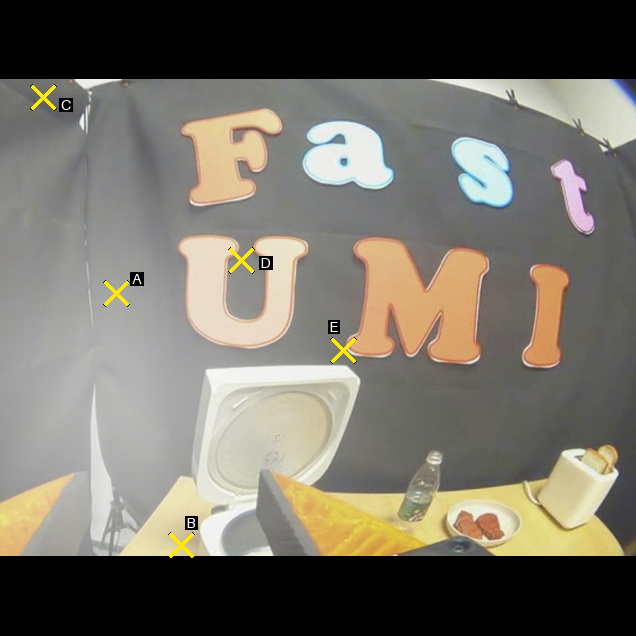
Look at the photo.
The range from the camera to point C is 61.0 cm.
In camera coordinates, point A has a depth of 91.4 cm.
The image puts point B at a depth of 54.7 cm.
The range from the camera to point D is 90.8 cm.
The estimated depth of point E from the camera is 90.0 cm.
